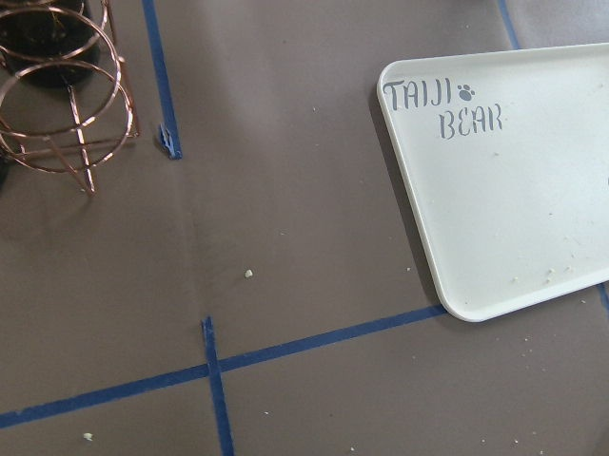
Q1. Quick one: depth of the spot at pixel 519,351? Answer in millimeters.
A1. 421

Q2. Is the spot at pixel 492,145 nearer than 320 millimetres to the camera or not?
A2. nope

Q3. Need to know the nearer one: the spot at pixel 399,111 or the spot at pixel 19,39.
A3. spot at pixel 19,39

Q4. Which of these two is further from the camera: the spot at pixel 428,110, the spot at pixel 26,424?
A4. spot at pixel 428,110

